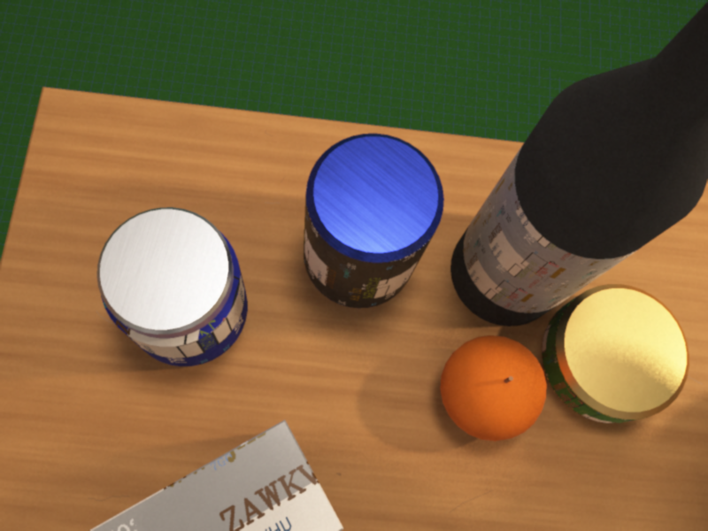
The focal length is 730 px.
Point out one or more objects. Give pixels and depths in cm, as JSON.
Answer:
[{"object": "jar", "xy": [173, 286], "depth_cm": 37.8}]

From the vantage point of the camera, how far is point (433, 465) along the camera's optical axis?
1.490ft

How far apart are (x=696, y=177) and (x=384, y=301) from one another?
0.224 metres

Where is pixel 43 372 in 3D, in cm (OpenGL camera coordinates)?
(-19.2, -6.6, -45.2)

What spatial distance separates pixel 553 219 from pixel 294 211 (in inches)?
8.46

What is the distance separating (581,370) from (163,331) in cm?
24.7

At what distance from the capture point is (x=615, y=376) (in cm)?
44.4

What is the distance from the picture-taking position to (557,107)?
1.025 feet

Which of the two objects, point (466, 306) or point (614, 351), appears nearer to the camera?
point (614, 351)

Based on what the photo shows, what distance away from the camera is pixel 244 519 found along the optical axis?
0.369m

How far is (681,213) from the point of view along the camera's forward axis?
306 mm

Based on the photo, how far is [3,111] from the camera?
1319mm

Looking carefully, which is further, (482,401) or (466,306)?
(466,306)

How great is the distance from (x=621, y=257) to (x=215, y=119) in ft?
0.968

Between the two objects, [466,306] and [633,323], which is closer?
[633,323]

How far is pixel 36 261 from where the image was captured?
472 mm

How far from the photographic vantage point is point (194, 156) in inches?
19.74

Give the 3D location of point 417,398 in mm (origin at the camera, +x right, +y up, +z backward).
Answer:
(40, -85, -465)
